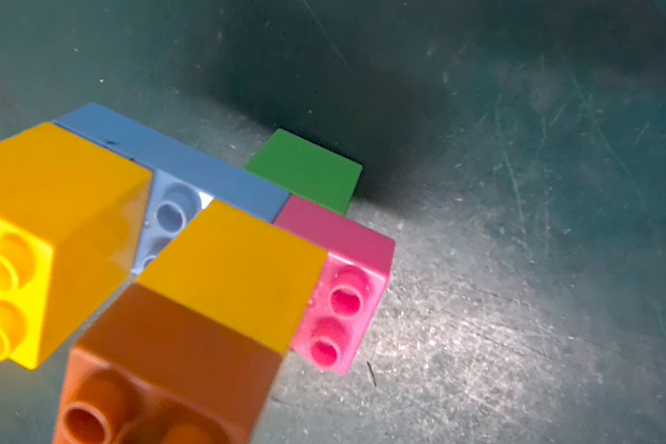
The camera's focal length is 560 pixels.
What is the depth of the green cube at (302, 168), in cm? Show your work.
Actual span ≈ 3.2 cm
Edges: (260, 149), (354, 191)
Span in pixels = √((354 − 260)² + (191 − 149)²) = 103 px
Depth = focal length × actual span / span in pixels = 560 × 3.2 / 103 = 17.4 cm
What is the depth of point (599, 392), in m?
0.184
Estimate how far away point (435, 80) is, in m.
0.183
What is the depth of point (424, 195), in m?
0.191
